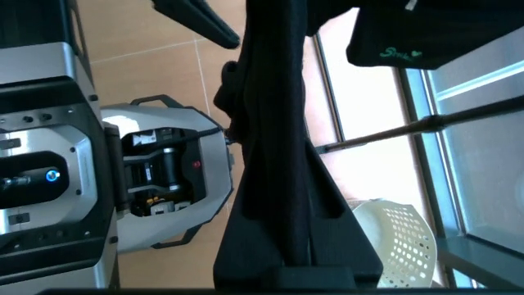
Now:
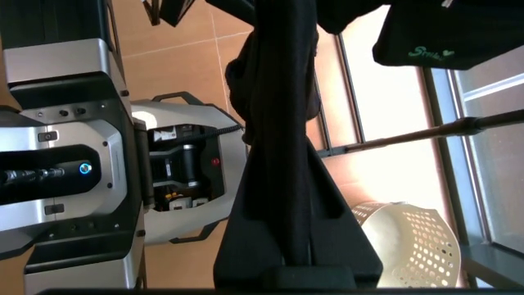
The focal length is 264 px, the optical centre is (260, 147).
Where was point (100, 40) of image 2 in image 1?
[64, 44]
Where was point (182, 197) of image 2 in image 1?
[164, 202]
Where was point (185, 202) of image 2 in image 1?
[167, 206]
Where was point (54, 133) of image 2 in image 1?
[17, 140]
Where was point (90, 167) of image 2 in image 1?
[58, 174]
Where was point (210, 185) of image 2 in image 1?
[192, 188]
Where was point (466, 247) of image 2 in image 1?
[443, 240]
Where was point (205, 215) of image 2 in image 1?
[188, 219]
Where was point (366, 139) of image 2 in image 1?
[346, 138]
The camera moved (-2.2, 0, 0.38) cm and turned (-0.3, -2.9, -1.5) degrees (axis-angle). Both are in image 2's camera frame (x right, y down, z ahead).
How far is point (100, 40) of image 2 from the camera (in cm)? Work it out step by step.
In image 1: (64, 44)
Lens distortion: small
Corrected for the turn = (64, 44) rotated by (0.3, 2.9, 1.5) degrees = (86, 41)
Disparity in x = 86 - 100 = -14 px
Pixels from centre = 86 - 260 = -174 px
Depth = (focal length * move right - pixels from centre * move ahead) / disparity = (264 * (-2.2) - (-174) * 0.38) / (-14) = (-580.8 - (-66.12)) / (-14) = -514.68 / (-14) = 36.8 cm
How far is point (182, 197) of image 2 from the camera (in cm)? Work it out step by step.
In image 1: (164, 202)
Lens distortion: small
Corrected for the turn = (164, 202) rotated by (0.3, 2.9, 1.5) degrees = (178, 197)
Disparity in x = 178 - 182 = -4 px, too small to triangulate
Depth by eye: about 117.2 cm
